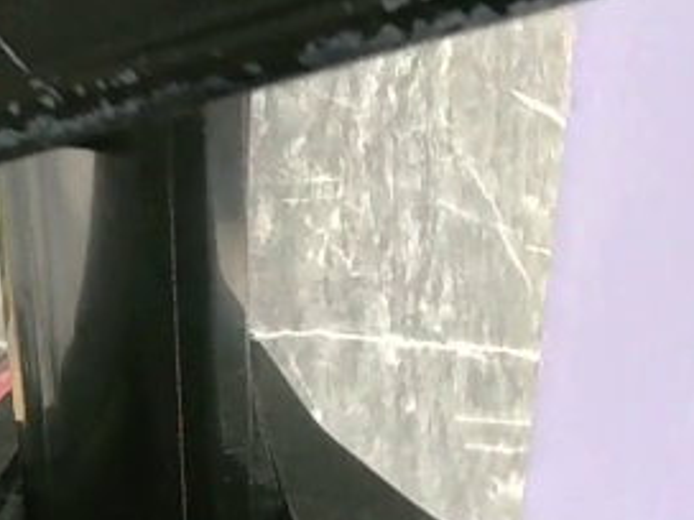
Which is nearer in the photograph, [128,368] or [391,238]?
[128,368]

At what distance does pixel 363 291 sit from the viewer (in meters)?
0.517

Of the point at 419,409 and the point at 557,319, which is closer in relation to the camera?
the point at 419,409

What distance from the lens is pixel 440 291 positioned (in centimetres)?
57.0

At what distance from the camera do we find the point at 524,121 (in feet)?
1.964

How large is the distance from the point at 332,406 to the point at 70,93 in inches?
18.50

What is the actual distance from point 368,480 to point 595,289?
570mm

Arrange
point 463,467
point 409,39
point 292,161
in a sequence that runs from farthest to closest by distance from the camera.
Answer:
point 463,467
point 292,161
point 409,39

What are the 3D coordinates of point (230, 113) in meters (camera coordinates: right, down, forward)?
(-0.009, -0.011, 0.075)

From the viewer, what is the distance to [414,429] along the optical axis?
1.898 ft

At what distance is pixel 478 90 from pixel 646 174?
124 mm

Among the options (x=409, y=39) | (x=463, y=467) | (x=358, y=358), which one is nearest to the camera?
(x=409, y=39)

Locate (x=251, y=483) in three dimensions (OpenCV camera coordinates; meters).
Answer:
(-0.009, 0.020, 0.090)

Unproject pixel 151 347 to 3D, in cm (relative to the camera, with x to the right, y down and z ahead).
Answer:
(-1.6, 0.7, 7.9)

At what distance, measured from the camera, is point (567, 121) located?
63.4cm

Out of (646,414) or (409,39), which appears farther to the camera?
(646,414)

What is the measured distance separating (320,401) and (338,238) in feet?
0.274

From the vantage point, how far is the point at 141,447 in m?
0.082

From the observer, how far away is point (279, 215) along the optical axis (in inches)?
18.04

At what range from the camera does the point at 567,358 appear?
0.663 m

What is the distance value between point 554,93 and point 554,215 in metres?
0.077

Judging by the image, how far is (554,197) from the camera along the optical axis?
642 millimetres

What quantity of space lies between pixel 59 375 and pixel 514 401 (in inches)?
23.42
